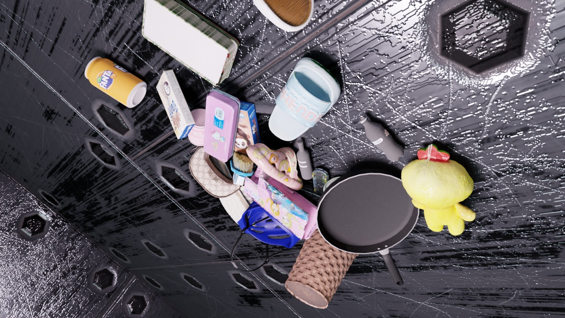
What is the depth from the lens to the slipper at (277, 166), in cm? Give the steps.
Opposite edges: (245, 149), (301, 182)
Actual size parallel to the image plane ~ 15.5 cm
Size in pixels = sqrt((301 - 245)**2 + (182 - 149)**2) = 65 px
Focal length ~ 410 px
Distance from the camera = focal length * actual size / size in pixels = 410 * 15.5 / 65 = 97.8 cm
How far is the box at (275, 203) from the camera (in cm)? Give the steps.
Opposite edges: (247, 178), (313, 232)
Actual size parallel to the image plane ~ 21.2 cm
Size in pixels = sqrt((313 - 247)**2 + (232 - 178)**2) = 85 px
Distance from the camera = focal length * actual size / size in pixels = 410 * 21.2 / 85 = 102.3 cm
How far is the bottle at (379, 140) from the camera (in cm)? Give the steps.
Opposite edges: (360, 117), (400, 157)
Actual size parallel to the image plane ~ 11.0 cm
Size in pixels = sqrt((400 - 360)**2 + (157 - 117)**2) = 57 px
Distance from the camera = focal length * actual size / size in pixels = 410 * 11.0 / 57 = 79.1 cm
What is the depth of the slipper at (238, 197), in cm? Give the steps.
Opposite edges: (212, 160), (245, 211)
Actual size parallel to the image plane ~ 18.1 cm
Size in pixels = sqrt((245 - 212)**2 + (211 - 160)**2) = 61 px
Distance from the camera = focal length * actual size / size in pixels = 410 * 18.1 / 61 = 121.7 cm
